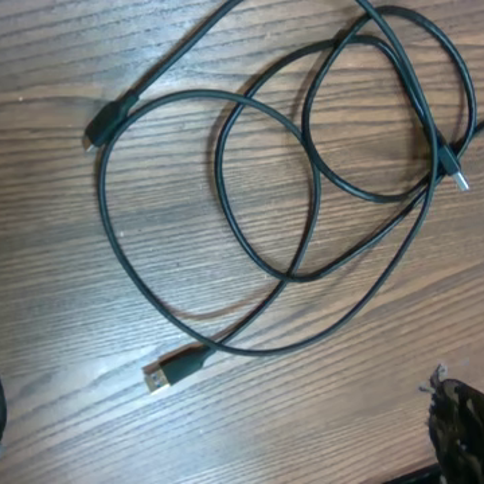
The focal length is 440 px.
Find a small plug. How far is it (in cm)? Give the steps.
Location: (184, 360)
Endpoints: (146, 381), (210, 349)
Size in pixels = sqrt((210 - 146)**2 + (381 - 349)**2) = 72 px
Physical size ~ 4.7 cm
Distance from the camera = focal length * physical size / size in pixels = 440 * 4.7 / 72 = 28.7 cm
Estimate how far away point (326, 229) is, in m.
0.292
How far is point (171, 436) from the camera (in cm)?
31.4
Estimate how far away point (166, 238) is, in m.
0.264
